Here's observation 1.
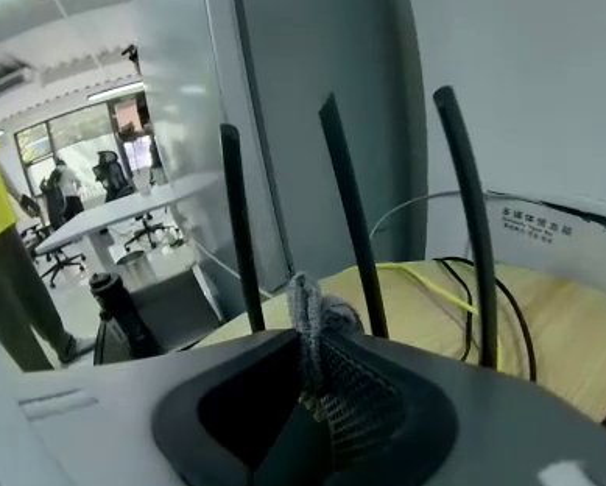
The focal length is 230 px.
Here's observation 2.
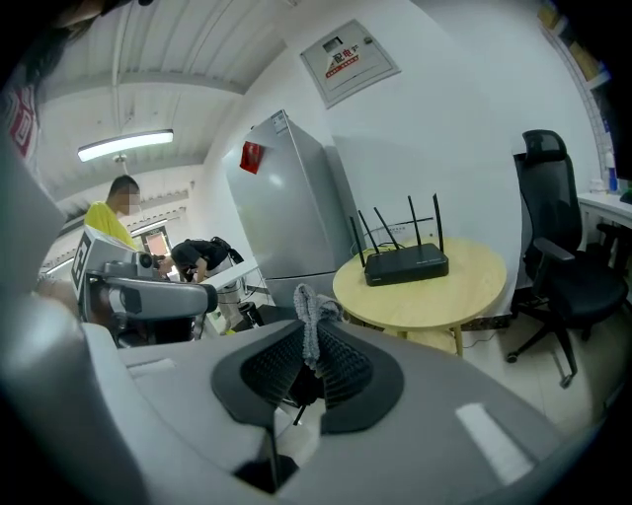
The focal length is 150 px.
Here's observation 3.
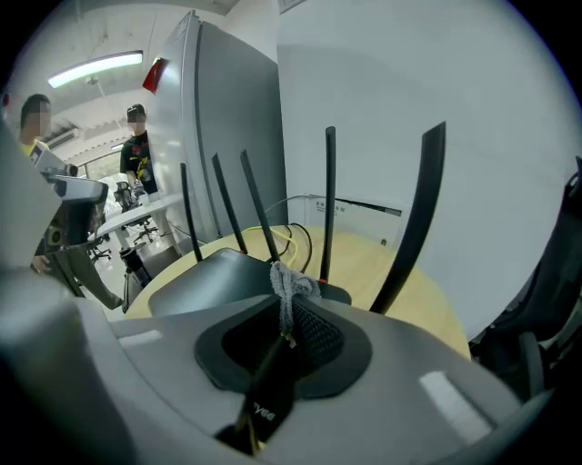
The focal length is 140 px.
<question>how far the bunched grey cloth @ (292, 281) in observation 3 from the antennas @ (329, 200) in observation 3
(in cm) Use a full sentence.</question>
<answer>The real-world distance between the bunched grey cloth @ (292, 281) in observation 3 and the antennas @ (329, 200) in observation 3 is approximately 8.8cm.</answer>
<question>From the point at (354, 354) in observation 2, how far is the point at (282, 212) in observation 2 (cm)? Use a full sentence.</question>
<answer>A string stretched from the point at (354, 354) in observation 2 to the point at (282, 212) in observation 2 would measure 66.5cm.</answer>
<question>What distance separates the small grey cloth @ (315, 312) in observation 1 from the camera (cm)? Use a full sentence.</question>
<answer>Seen from the camera, the small grey cloth @ (315, 312) in observation 1 lies at a depth of 11.0cm.</answer>
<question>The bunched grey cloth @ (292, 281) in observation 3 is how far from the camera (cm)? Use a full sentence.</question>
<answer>Seen from the camera, the bunched grey cloth @ (292, 281) in observation 3 lies at a depth of 10.8cm.</answer>
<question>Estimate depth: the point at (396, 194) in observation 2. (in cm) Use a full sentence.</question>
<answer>The range from the camera to the point at (396, 194) in observation 2 is 65.9cm.</answer>
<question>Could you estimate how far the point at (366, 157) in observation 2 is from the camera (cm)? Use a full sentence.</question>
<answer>The camera is separated from the point at (366, 157) in observation 2 by 66.4cm.</answer>
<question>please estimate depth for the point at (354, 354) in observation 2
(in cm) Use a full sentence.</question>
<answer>The distance from the camera to the point at (354, 354) in observation 2 is 6.4cm.</answer>
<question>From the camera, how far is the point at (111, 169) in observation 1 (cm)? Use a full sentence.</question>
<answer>Relative to the camera, the point at (111, 169) in observation 1 sits at a depth of 214.9cm.</answer>
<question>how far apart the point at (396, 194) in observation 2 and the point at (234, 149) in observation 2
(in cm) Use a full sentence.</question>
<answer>The segment joining the point at (396, 194) in observation 2 and the point at (234, 149) in observation 2 has a length of 87.1cm.</answer>
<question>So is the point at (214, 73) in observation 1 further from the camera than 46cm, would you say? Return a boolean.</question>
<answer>False</answer>
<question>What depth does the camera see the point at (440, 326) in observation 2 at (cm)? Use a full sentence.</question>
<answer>Relative to the camera, the point at (440, 326) in observation 2 sits at a depth of 20.1cm.</answer>
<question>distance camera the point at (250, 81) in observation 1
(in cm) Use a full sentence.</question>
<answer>Looking through the camera, the point at (250, 81) in observation 1 is about 25.1cm away.</answer>
